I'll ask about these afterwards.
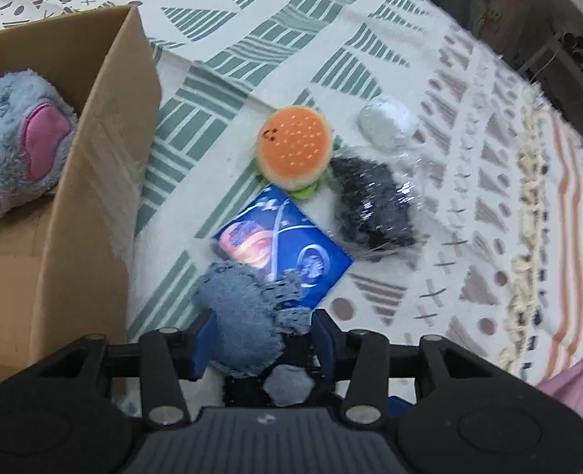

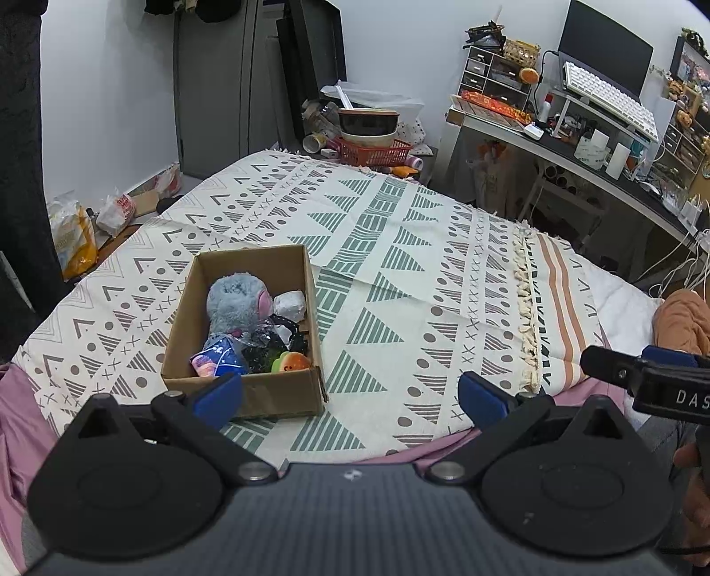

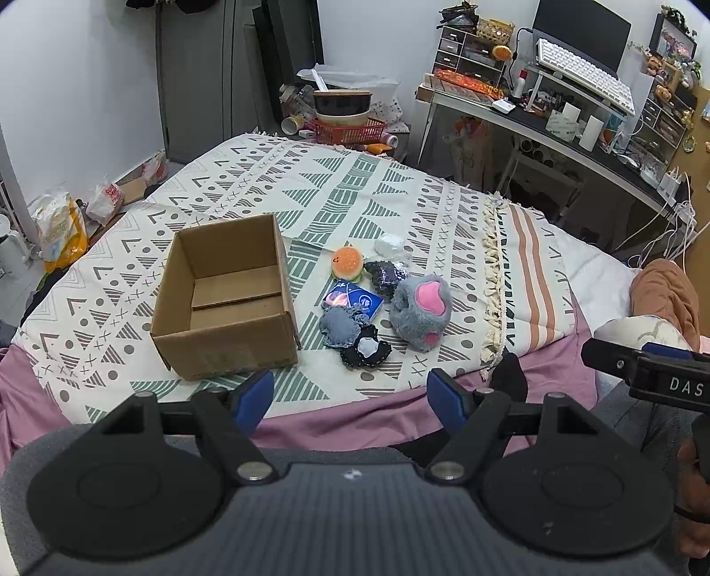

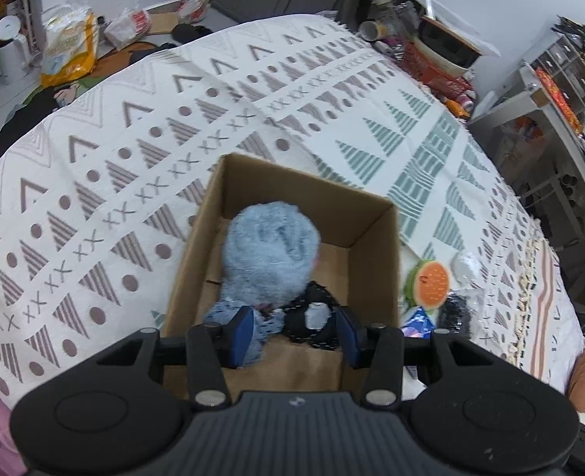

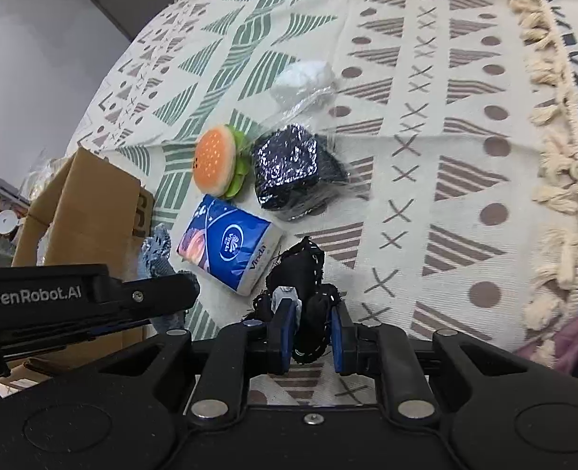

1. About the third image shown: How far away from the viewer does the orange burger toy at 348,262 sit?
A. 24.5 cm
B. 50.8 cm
B
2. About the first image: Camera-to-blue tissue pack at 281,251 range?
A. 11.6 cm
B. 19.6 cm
B
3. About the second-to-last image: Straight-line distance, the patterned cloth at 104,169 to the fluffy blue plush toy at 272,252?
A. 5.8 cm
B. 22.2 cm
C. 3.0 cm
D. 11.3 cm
B
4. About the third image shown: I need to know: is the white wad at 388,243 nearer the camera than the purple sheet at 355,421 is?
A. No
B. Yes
A
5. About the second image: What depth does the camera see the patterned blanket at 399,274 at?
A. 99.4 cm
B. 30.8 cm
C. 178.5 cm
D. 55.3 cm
D
